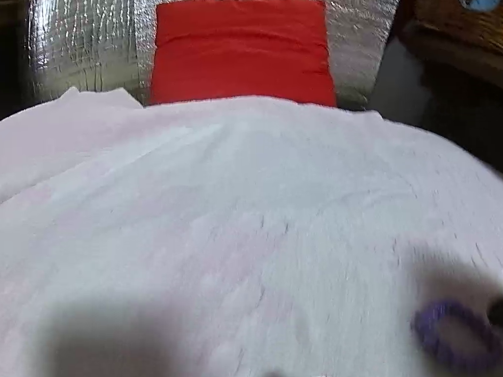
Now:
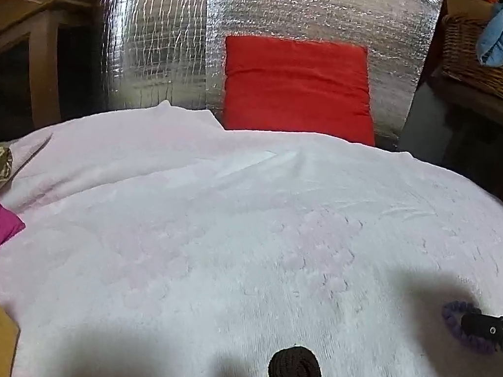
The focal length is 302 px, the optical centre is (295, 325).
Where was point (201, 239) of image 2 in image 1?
[49, 290]
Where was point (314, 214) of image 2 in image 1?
[215, 217]
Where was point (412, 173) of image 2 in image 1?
[381, 139]
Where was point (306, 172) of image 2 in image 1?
[226, 149]
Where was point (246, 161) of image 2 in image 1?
[152, 145]
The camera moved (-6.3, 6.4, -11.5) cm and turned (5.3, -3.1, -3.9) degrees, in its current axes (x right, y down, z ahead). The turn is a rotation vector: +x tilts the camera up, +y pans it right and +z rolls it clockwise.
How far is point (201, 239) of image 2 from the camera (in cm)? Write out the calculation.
Same point in image 1: (49, 290)
Lens distortion: too large to triangulate
Estimated depth ≈ 27.6 cm
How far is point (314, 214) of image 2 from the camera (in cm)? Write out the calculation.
Same point in image 1: (215, 217)
Lens distortion: too large to triangulate
Estimated depth ≈ 32.7 cm
